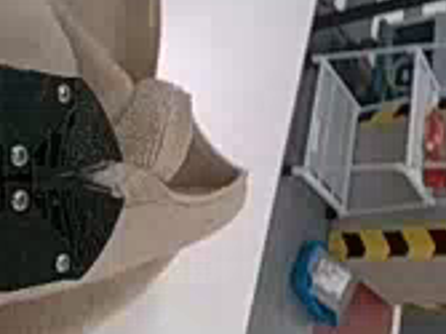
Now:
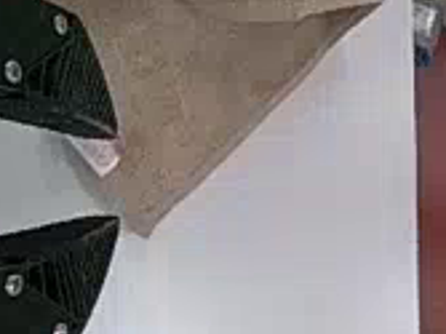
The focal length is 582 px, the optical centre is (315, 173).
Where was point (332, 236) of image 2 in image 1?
out of view
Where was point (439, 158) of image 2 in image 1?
out of view
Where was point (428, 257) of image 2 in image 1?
out of view
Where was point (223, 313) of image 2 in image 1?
out of view
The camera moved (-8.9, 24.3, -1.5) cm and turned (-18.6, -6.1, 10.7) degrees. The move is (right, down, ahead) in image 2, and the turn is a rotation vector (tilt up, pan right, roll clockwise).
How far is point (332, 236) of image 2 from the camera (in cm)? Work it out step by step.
Match in image 1: out of view, so can't triangulate
Estimated depth ≈ 43.2 cm
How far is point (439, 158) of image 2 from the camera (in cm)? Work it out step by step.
Match in image 1: out of view, so can't triangulate
Estimated depth ≈ 258.7 cm
